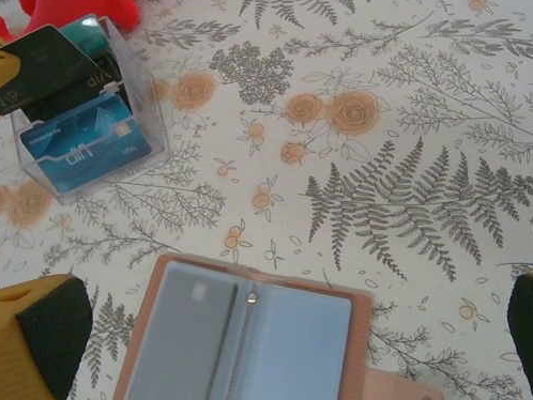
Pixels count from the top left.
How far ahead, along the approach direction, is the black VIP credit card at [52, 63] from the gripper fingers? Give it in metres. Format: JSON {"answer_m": 0.230}
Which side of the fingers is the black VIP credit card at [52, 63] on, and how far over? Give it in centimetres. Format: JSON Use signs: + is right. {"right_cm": -17.9}
